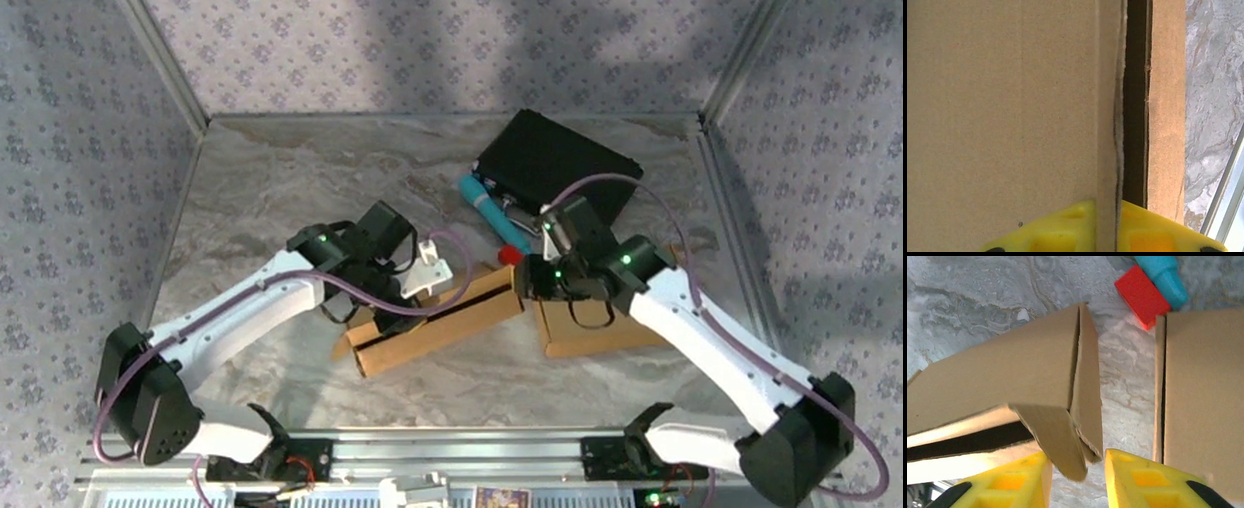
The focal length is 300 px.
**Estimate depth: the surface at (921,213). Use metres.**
0.188

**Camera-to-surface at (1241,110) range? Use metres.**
0.246

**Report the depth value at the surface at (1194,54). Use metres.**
0.236

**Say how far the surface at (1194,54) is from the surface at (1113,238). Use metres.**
0.209

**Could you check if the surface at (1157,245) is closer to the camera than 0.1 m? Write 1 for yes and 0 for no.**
1

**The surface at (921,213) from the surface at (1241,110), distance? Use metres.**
0.252

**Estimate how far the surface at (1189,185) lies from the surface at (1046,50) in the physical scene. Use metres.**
0.191

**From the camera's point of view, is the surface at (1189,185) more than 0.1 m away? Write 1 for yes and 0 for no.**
1

